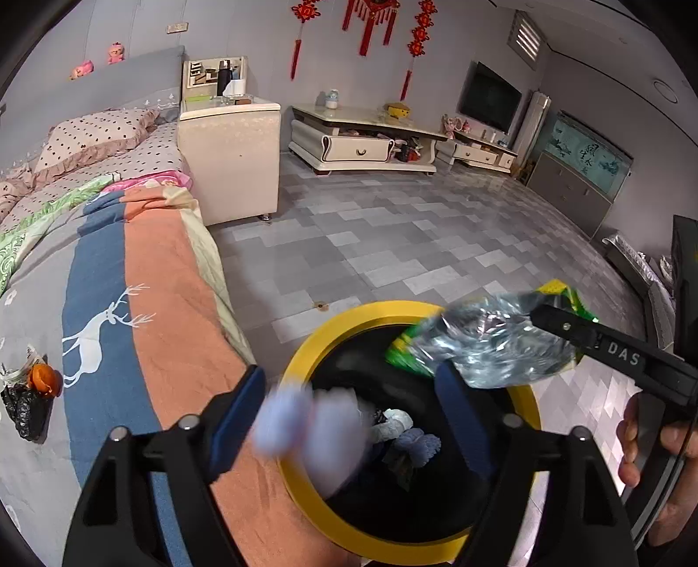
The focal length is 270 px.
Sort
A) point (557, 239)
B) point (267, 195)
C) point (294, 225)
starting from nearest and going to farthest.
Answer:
point (267, 195) → point (294, 225) → point (557, 239)

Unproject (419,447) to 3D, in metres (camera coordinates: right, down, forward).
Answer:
(0.112, 0.256, 0.358)

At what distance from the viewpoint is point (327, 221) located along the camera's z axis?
1.442m

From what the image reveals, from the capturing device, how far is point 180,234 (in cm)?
37.0

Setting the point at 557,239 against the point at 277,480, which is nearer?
the point at 277,480

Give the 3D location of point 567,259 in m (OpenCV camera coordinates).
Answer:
(2.122, -0.266, 1.979)

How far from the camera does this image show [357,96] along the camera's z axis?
2.154m

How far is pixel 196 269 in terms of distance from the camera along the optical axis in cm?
33.2

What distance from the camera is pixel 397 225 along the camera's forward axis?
1552 millimetres

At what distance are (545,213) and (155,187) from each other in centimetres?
408.0

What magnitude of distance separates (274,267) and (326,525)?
1.041 m

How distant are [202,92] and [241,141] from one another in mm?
883

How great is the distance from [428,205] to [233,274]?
57.41 inches

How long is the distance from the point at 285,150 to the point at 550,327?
2.505 metres

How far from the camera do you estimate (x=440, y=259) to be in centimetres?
138.6

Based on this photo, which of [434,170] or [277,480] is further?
[434,170]

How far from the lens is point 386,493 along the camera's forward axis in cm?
32.2

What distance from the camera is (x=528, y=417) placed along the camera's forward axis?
21.9cm

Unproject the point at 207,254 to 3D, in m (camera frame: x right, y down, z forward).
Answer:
(-0.216, -0.047, 0.371)

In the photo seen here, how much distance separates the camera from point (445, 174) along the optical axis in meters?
2.677

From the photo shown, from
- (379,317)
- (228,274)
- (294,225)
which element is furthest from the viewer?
(294,225)

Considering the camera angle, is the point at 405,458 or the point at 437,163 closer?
the point at 405,458

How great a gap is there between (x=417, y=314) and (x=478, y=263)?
4.429 ft
